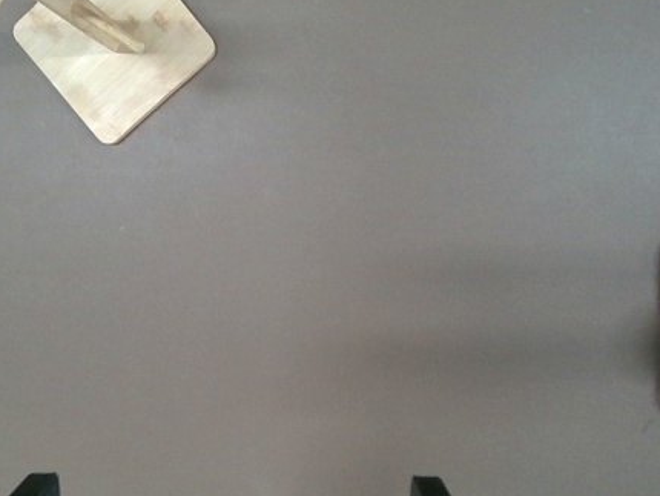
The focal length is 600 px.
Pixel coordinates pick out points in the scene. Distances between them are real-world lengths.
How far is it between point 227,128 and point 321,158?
10.6 cm

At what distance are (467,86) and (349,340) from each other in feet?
0.972

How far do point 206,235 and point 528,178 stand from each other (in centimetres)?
35.0

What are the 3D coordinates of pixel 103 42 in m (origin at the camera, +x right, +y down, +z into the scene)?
(-0.215, -0.195, 0.556)

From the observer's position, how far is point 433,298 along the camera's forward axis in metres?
0.665

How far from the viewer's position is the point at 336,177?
649 millimetres

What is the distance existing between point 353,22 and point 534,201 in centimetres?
26.8

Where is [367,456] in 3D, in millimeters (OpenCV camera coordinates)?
(43, 241, 680)

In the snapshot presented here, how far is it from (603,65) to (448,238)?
0.766 ft

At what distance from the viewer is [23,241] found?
25.26 inches

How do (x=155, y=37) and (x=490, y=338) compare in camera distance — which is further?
(x=490, y=338)

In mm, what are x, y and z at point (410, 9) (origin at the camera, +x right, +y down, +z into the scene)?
(81, -243, 635)

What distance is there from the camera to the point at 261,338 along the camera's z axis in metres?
0.662

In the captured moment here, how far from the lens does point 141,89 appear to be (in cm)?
62.3

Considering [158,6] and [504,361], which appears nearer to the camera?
[158,6]

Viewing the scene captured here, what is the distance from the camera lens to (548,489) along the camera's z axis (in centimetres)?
69.2

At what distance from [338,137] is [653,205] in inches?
13.39

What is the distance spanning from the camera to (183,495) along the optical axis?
677 mm

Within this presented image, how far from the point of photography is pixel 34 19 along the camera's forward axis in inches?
24.07

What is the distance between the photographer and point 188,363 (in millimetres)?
662

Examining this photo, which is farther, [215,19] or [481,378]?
[481,378]
